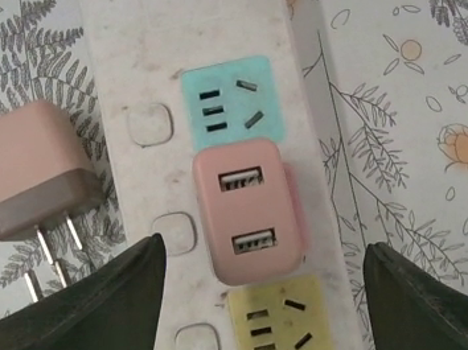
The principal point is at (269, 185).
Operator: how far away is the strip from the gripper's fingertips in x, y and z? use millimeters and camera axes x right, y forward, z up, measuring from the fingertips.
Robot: [-46, 47, 73]
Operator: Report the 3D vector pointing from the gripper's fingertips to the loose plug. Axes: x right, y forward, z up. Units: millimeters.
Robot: [-89, 47, 23]
